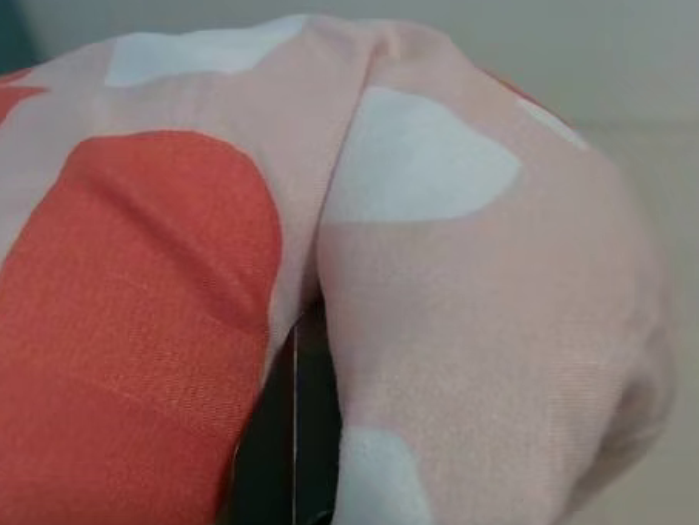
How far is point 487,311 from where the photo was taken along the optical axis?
7.8 cm

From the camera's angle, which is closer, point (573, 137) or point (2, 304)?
point (2, 304)

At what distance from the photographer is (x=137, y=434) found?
0.07 meters

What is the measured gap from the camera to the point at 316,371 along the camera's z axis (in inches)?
3.31

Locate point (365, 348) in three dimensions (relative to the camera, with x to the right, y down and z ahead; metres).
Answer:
(0.002, 0.011, 0.078)

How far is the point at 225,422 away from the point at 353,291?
0.02 m

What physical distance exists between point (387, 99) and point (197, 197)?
1.68 inches

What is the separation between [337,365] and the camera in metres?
0.08

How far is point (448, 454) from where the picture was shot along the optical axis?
6.6 cm

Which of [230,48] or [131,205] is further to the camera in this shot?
[230,48]

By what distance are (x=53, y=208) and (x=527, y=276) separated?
0.223 ft

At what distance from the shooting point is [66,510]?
6.7 cm

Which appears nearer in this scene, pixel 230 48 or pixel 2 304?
pixel 2 304

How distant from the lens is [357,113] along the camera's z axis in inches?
4.56

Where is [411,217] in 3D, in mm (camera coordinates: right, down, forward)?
(9, -7, 93)

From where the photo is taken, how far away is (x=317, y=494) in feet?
0.23

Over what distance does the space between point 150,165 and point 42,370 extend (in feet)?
0.12

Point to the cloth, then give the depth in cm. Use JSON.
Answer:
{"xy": [116, 333], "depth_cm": 8.0}
